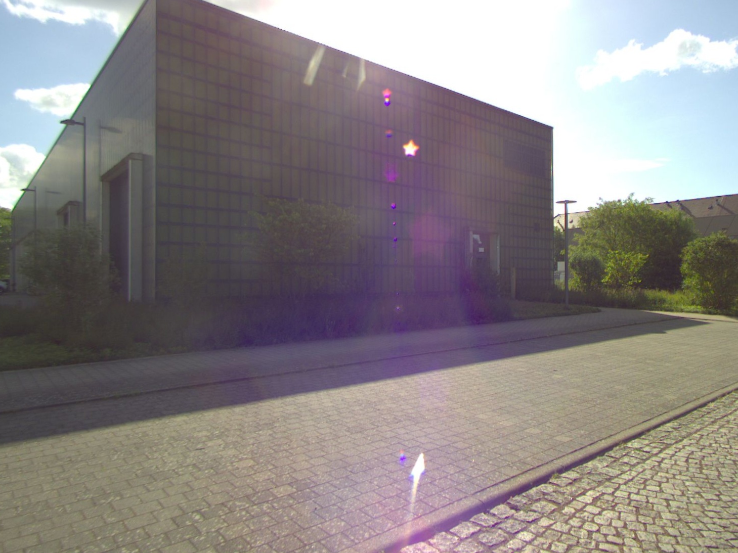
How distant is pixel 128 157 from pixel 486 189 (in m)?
16.9

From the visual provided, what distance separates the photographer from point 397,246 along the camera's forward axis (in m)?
22.3

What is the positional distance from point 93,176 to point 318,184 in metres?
11.4

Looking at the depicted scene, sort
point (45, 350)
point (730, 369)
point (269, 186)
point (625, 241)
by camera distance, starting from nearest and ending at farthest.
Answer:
1. point (730, 369)
2. point (45, 350)
3. point (269, 186)
4. point (625, 241)

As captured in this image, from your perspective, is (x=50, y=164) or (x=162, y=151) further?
(x=50, y=164)

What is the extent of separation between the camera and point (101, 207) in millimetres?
20948

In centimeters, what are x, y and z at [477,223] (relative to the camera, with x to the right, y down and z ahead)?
(562, -265, 2569)

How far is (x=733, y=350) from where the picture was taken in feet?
32.2

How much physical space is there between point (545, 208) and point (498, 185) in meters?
4.48

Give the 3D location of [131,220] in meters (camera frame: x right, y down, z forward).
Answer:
(-7.90, -1.81, 17.17)

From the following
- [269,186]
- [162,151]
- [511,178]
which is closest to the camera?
[162,151]

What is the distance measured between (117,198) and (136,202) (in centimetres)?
485

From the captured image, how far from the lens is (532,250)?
28669 millimetres

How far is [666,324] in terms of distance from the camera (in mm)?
14839

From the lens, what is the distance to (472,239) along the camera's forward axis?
2779 centimetres

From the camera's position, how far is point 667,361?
8.56 meters

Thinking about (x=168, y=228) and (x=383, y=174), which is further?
(x=383, y=174)

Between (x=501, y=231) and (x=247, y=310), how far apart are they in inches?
693

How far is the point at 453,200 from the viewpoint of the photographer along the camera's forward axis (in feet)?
80.9

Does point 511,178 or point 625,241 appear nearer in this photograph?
point 511,178

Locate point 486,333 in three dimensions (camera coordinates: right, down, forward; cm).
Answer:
(287, 134, 1212)

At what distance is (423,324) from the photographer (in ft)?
45.0

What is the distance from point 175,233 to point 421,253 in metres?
10.9
